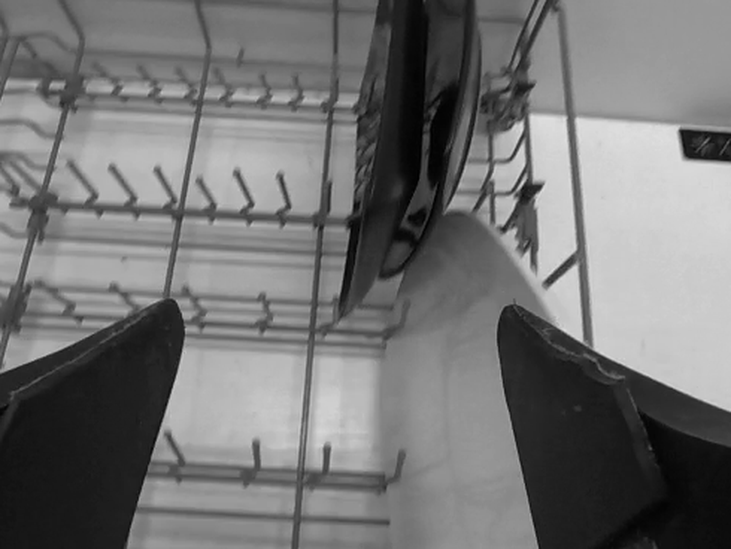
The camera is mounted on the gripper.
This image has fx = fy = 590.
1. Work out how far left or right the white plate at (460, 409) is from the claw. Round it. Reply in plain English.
For the white plate at (460, 409): 6 cm to the right.
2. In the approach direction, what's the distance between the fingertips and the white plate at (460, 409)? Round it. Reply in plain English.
5 cm.
